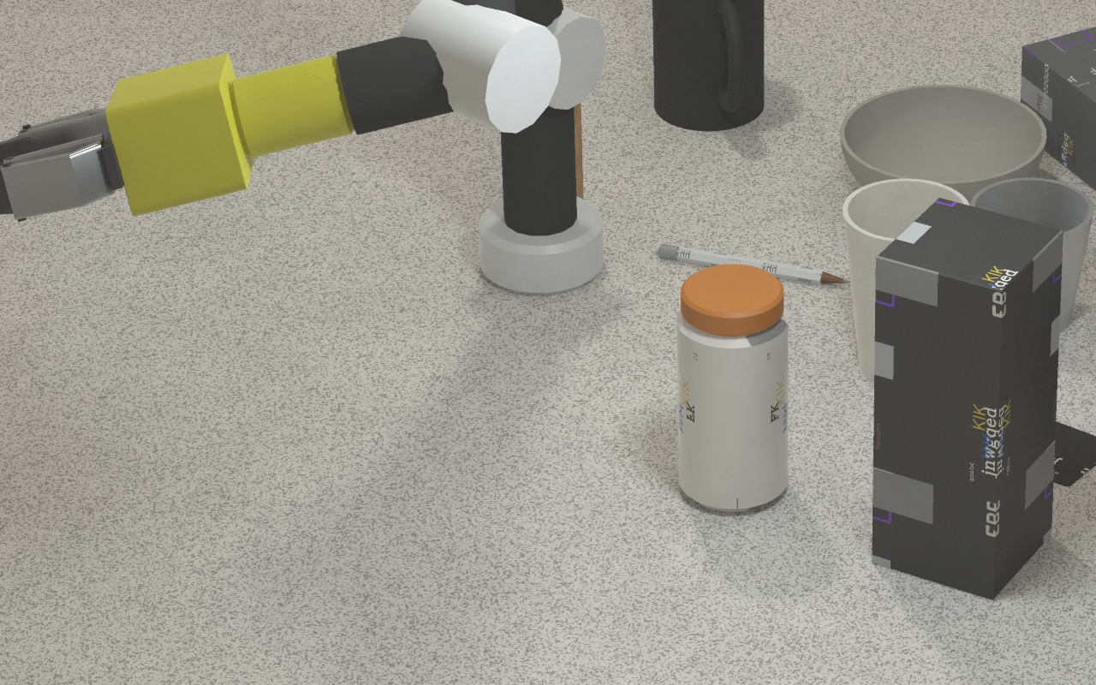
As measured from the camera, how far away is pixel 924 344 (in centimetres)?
229.8

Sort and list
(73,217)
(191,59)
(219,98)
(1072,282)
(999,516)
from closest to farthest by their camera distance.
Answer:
(219,98) → (999,516) → (1072,282) → (73,217) → (191,59)

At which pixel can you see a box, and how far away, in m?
(965, 396), 2.299 m

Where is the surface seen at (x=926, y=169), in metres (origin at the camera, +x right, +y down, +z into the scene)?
(0.242, -0.110, 2.759)

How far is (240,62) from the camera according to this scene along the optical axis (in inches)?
115.04

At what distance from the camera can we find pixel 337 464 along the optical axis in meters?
2.492

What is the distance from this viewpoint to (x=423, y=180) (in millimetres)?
2776

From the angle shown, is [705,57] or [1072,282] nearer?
[1072,282]

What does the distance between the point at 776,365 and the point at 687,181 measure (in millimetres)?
392

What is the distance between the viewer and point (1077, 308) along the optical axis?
2616mm

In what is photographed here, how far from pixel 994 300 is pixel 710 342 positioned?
7.42 inches

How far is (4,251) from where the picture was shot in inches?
106.82

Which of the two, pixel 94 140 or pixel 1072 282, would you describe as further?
pixel 1072 282

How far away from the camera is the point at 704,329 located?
237.7 cm

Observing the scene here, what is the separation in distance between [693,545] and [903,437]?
5.82 inches

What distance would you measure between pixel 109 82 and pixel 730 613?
29.56 inches

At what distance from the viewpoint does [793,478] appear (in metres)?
2.466

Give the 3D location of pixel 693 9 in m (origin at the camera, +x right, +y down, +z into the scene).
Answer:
(0.094, -0.214, 2.776)

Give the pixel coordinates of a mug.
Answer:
(708, 62)
